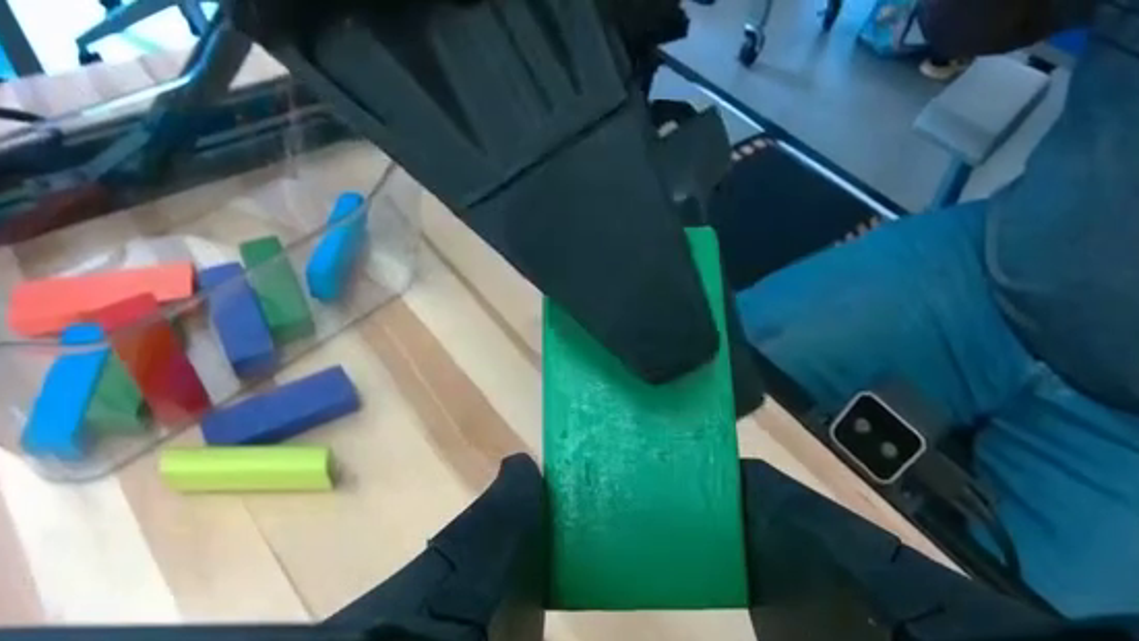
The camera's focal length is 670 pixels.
Measure the width of the red block at pixel <145, 342> from the image. In centimeters, please. No need to be exact. Leave out the unit.

3

Guess how far the orange block at pixel <54, 302> is from the lens. In centimeters, please. No need to be exact. Leave out the unit.

37

What's the 3D distance the red block at pixel <145, 342> to the orange block at pixel <54, 302> (centimeters)? No need to be exact. Leave out the unit.

11

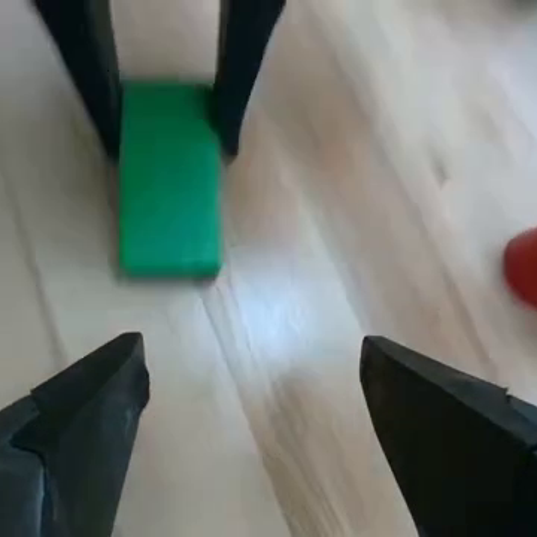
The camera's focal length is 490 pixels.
Measure the width of the green block from the image. In centimeters, please. No need to be exact. Leave out the unit.

3

Guess how far the green block is from the lens. In centimeters, please. No need to be exact. Leave out the unit.

15

